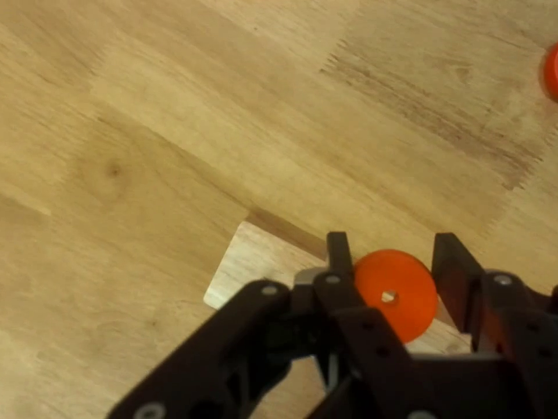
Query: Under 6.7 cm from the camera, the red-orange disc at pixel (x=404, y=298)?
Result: Nope.
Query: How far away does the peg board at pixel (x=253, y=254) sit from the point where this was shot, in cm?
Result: ~24.5 cm.
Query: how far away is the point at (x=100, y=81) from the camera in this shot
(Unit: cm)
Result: ~25.6 cm.
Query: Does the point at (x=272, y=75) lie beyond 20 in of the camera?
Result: Nope.
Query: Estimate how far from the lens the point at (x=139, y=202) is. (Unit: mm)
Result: ~260 mm.
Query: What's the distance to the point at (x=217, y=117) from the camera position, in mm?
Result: ~251 mm.
